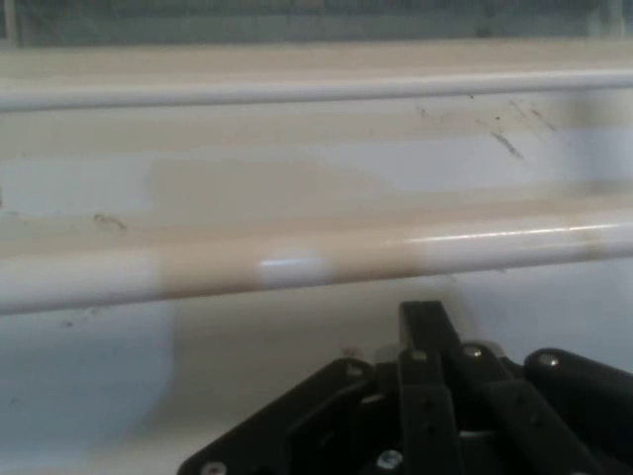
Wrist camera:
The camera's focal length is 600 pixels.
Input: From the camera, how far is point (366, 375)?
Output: roughly 132 mm
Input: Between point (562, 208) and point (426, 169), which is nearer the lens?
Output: point (562, 208)
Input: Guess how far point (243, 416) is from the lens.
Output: roughly 252 mm
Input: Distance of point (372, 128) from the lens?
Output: roughly 342 mm
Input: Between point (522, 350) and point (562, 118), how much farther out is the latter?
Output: roughly 80 mm
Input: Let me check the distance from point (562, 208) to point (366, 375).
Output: roughly 76 mm
